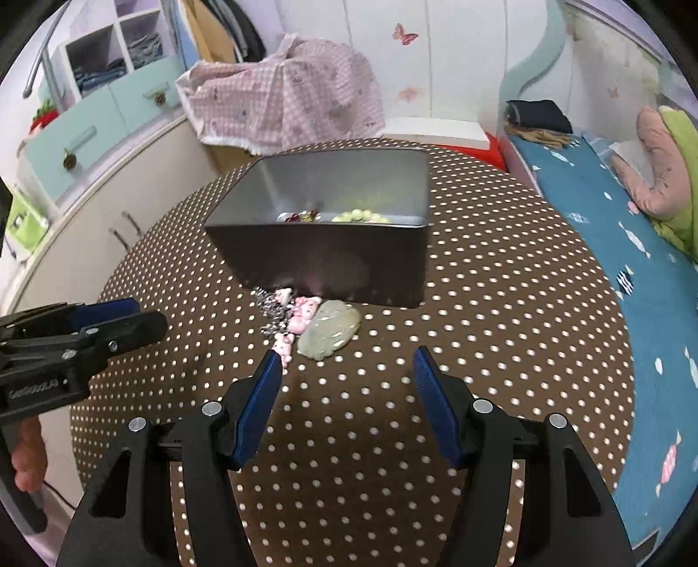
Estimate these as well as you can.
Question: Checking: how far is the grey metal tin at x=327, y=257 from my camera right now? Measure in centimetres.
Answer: 15.5 cm

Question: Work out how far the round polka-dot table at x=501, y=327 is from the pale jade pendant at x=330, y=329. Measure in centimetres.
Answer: 11.3 cm

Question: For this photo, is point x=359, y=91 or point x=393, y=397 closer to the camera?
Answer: Point x=393, y=397

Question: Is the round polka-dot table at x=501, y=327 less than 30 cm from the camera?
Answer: Yep

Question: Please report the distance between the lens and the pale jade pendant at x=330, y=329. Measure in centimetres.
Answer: 16.7 cm

